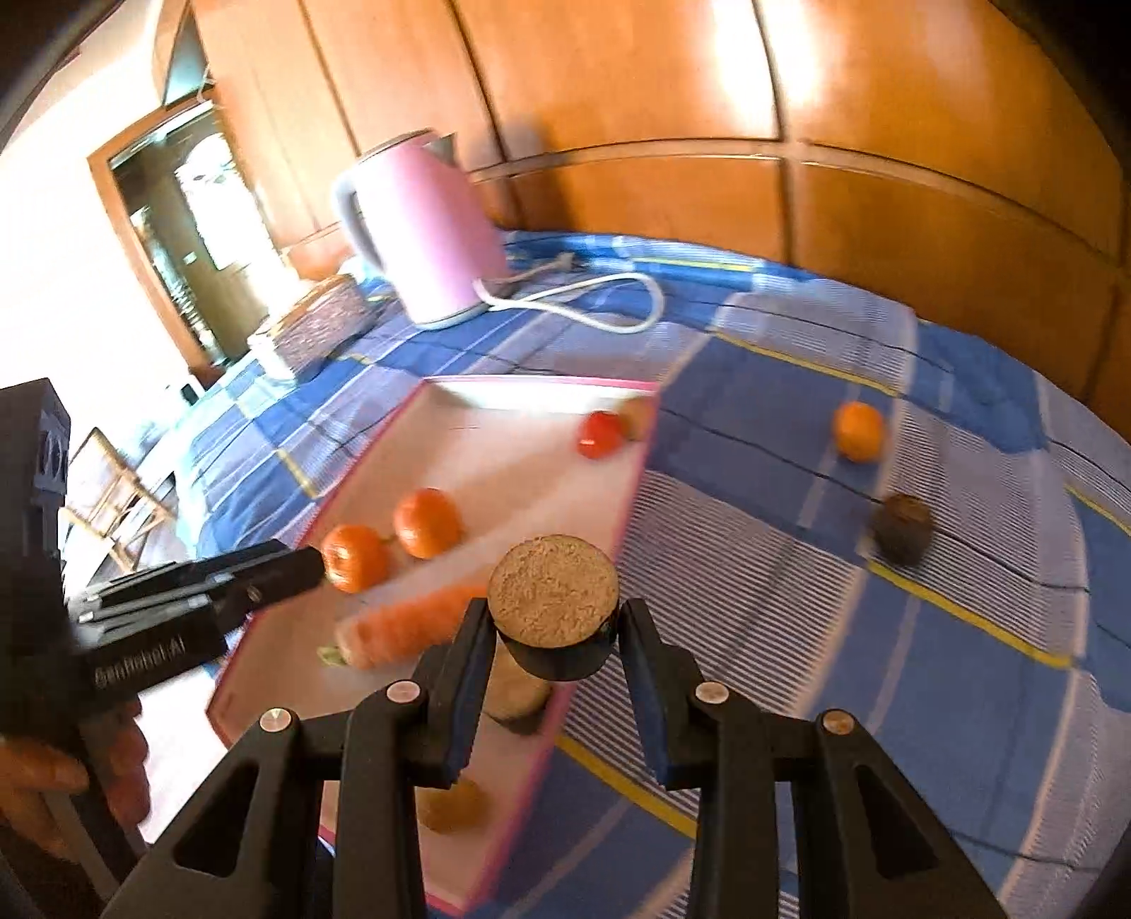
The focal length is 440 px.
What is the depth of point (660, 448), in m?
0.273
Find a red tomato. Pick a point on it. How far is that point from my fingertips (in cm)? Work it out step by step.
Where the fingertips would meet: at (559, 613), depth ~ 12.9 cm
Red tomato: at (599, 435), depth ~ 26.0 cm
Ahead = object depth - fingertip depth = 26.0 - 12.9 = 13.1 cm
Right of the fingertips ~ 2.5 cm
Down from the fingertips ~ -7.1 cm
Distance = sqrt(ahead**2 + right**2 + down**2) = sqrt(13.1**2 + 2.5**2 + (-7.1)**2) = 15.1 cm
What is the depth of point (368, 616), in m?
0.193
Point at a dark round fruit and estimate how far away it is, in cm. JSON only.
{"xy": [901, 522], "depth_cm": 17.6}
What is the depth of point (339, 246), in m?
0.909
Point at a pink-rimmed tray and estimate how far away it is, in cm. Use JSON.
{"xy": [493, 442], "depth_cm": 30.8}
